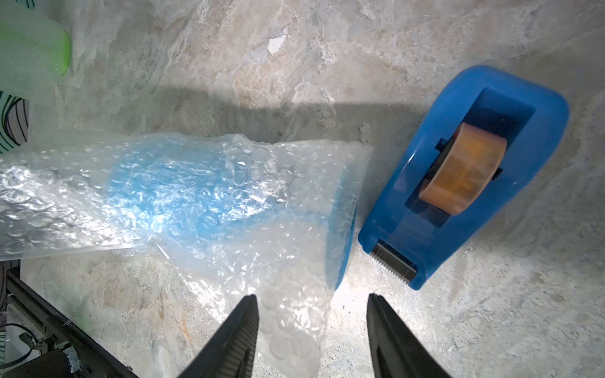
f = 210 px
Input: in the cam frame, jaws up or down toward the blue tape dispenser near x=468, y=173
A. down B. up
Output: B. up
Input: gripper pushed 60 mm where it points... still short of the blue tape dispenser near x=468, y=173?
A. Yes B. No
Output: B. No
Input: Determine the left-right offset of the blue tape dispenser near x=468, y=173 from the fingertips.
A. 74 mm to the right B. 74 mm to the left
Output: A. 74 mm to the right
